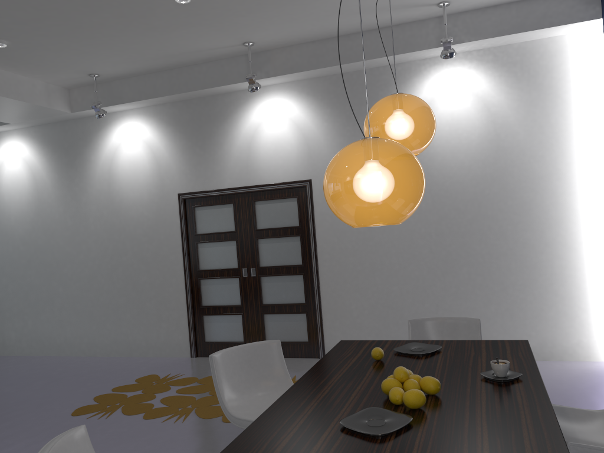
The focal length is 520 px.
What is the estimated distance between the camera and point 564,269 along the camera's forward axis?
516 cm

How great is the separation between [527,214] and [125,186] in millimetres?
4824

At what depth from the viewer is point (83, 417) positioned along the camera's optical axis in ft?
15.2

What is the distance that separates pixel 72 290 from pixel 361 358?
17.9ft

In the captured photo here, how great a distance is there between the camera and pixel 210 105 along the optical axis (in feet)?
20.9

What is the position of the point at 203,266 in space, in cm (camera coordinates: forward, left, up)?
(650, 122, -50)

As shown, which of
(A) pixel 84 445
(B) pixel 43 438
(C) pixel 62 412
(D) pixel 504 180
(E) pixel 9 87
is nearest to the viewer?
(A) pixel 84 445

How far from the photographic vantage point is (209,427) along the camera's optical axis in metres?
4.15

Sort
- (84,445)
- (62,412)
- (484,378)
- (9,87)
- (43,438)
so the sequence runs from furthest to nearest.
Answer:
(9,87) → (62,412) → (43,438) → (484,378) → (84,445)

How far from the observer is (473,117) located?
5.39 meters

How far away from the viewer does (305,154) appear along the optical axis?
236 inches

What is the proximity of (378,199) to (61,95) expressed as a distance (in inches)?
237

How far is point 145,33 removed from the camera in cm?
504

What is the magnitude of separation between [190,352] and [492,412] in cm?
510

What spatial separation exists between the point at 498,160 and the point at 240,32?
2.90 meters

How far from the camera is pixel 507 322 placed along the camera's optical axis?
17.5 ft

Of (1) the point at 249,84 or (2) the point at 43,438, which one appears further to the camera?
(1) the point at 249,84

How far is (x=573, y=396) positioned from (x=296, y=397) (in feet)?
9.75

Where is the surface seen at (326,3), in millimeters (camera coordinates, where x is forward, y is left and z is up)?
(4668, -218, 1987)

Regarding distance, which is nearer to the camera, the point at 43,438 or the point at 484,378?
the point at 484,378

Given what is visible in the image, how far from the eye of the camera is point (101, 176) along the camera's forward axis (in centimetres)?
692

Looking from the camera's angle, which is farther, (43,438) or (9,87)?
(9,87)

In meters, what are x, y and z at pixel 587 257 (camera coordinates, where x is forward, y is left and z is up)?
(5.09, -2.78, -0.30)
